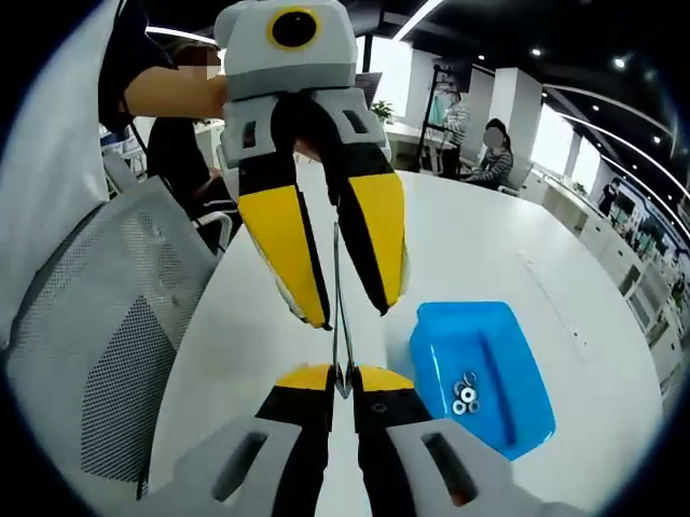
**Question:** distance camera the blue tray seen at <507, 366>
**Answer:** Approx. 19 centimetres.

**Question:** Give the depth of the surface at <360, 163> relative to the camera.
**Answer:** Approx. 8 centimetres.

**Question:** How far from the camera would you say the surface at <236, 322> is?
**Answer:** Approx. 23 centimetres.

